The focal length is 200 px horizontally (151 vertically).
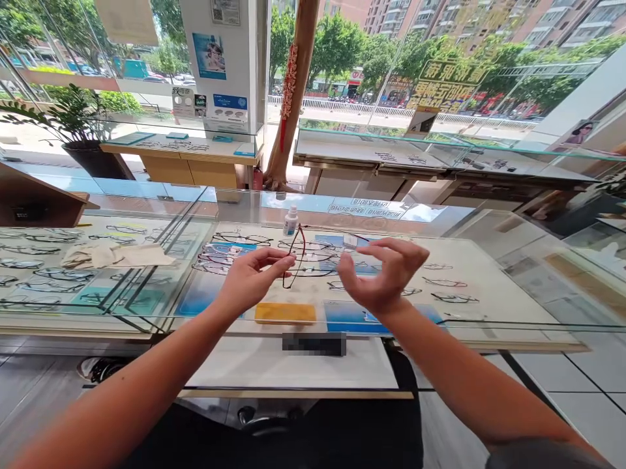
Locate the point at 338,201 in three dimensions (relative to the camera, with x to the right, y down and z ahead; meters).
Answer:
(0.345, -0.634, 3.011)

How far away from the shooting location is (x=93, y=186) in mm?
2922

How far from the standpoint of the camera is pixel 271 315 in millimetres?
512

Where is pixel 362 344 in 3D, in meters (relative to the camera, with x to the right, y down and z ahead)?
(0.133, 0.409, 0.593)

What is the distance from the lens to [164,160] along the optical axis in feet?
5.303

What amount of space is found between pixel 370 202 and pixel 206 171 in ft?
8.140

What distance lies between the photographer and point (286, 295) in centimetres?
59.6

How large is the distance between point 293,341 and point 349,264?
418 mm

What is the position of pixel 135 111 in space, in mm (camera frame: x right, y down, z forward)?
(-6429, -5947, 6522)

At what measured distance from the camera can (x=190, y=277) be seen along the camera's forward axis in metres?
0.574

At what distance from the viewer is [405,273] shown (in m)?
0.250

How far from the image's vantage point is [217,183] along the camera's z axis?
1897mm

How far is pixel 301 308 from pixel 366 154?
2.077 m

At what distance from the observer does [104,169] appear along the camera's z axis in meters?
1.748

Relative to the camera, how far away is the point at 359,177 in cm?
217.6

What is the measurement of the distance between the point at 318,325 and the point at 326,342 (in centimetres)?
7.1
